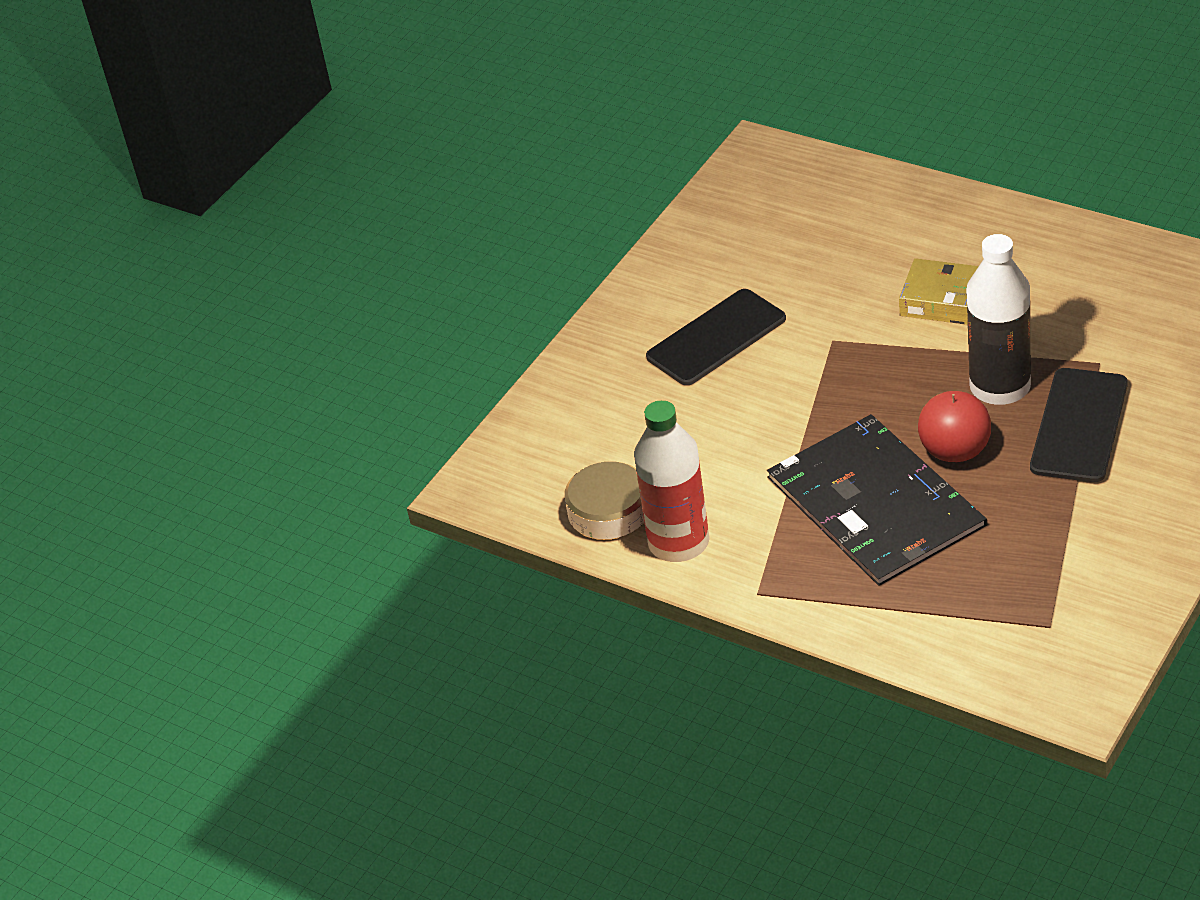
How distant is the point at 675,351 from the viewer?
9.054 ft

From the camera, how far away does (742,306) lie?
9.184 ft

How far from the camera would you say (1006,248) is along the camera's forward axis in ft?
8.311

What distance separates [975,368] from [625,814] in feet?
3.029

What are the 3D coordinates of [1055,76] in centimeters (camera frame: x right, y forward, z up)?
(76.4, 429.4, 62.6)

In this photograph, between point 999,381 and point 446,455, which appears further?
point 446,455

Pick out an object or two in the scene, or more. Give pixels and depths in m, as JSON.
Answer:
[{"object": "book", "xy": [876, 499], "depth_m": 2.556}]

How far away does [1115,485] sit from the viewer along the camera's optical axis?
2547 mm

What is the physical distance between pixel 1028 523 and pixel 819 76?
1.987 m

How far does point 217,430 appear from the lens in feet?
12.833

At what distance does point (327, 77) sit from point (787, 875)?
190.5cm

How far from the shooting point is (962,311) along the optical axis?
2.734 m

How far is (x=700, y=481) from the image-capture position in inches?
98.43

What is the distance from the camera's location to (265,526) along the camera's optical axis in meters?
3.747

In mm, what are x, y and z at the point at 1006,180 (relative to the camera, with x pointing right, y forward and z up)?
(653, 4112, 433)

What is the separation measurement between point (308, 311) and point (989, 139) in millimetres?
1145

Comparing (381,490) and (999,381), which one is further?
(381,490)
